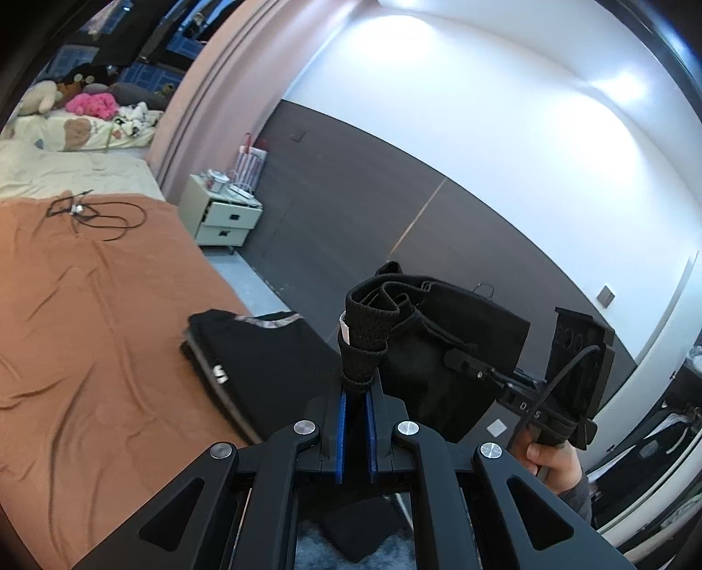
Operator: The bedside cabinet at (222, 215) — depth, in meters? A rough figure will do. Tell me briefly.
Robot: The bedside cabinet at (222, 215) lies at roughly 1.35 m from the camera.
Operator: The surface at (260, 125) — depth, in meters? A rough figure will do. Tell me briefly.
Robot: The surface at (260, 125) lies at roughly 1.42 m from the camera.
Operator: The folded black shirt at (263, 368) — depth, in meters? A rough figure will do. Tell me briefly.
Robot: The folded black shirt at (263, 368) lies at roughly 0.47 m from the camera.
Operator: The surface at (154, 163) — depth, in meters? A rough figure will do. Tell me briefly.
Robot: The surface at (154, 163) lies at roughly 1.03 m from the camera.
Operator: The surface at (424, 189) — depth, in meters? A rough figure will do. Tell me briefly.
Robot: The surface at (424, 189) lies at roughly 1.22 m from the camera.
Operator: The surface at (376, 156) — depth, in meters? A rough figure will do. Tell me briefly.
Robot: The surface at (376, 156) lies at roughly 1.29 m from the camera.
